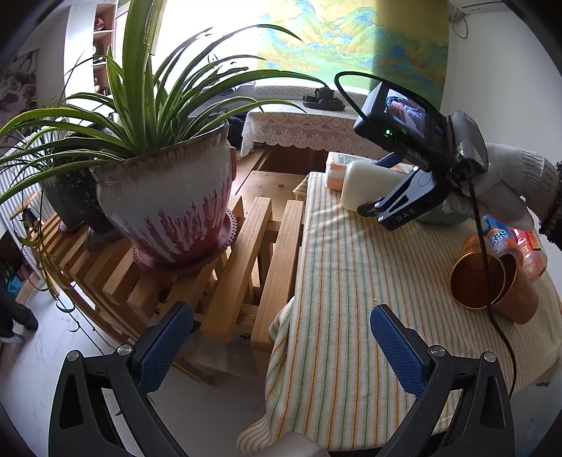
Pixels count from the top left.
| camera-to-spot at x=393, y=113 distance | 13.7 cm |
| the spot at x=303, y=372 camera depth | 14.4 cm |
| the spot at x=150, y=221 camera depth | 15.9 cm |
